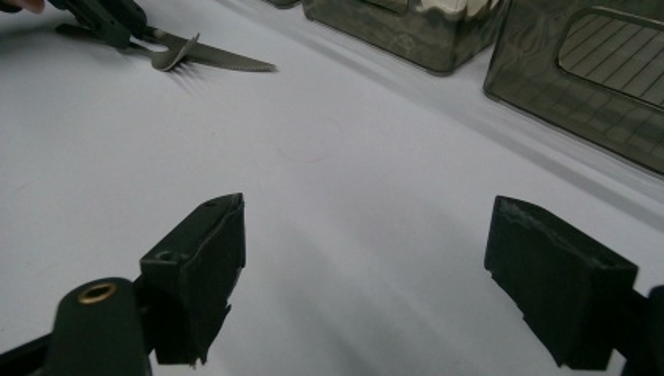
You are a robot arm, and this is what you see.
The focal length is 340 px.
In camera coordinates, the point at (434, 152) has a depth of 7.1 inches.
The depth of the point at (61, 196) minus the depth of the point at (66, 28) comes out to -5.3 inches.
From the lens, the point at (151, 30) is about 11.4 inches away.
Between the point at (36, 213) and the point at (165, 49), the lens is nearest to the point at (36, 213).
